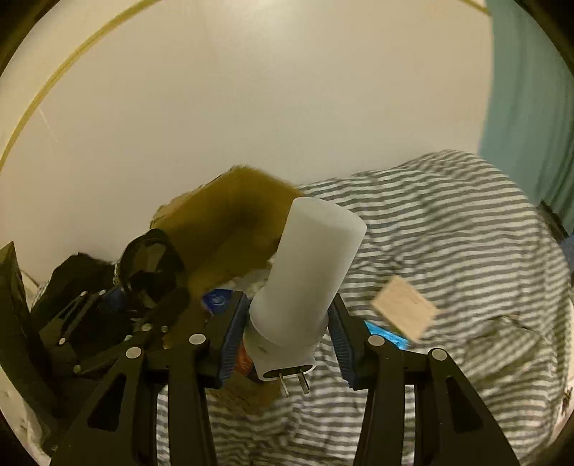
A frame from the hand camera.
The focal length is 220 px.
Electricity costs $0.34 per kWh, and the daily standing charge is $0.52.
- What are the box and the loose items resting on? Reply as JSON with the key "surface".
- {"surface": "bed"}
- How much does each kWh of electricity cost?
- $0.34 per kWh
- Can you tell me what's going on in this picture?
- Your black gripper is holding a white rounded object with metal plug prongs above a bed with striped covers, next to an open cardboard box with things inside.
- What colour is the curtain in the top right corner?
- Teal green
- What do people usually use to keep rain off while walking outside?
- An umbrella
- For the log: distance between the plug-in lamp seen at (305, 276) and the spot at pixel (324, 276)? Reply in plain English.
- About 0.8 cm, straight-line.
